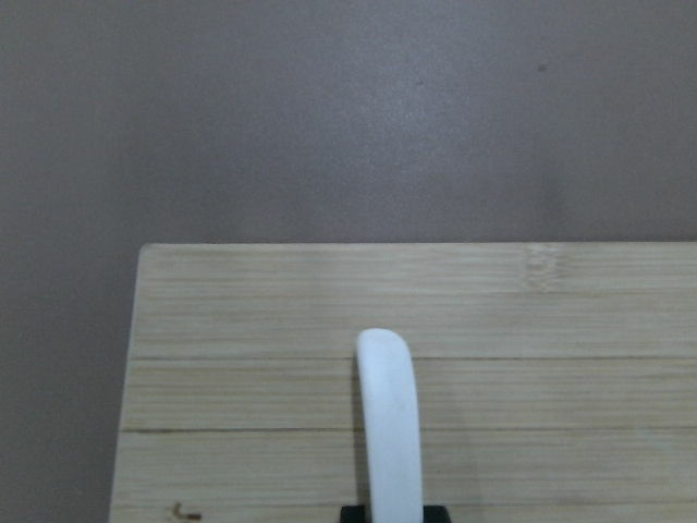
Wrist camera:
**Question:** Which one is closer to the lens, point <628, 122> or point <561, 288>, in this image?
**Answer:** point <561, 288>

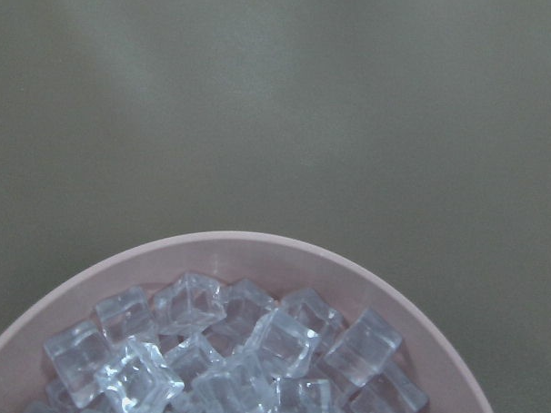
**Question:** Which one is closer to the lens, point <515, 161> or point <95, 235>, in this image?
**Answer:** point <95, 235>

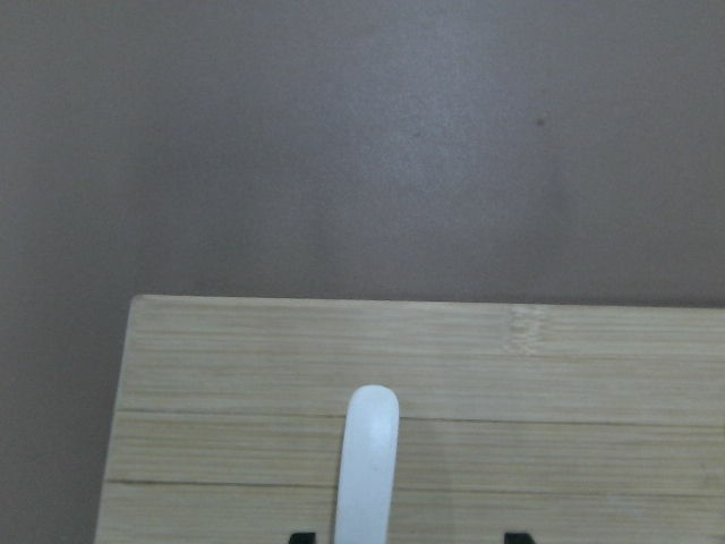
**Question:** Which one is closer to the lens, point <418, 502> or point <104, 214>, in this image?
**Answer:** point <418, 502>

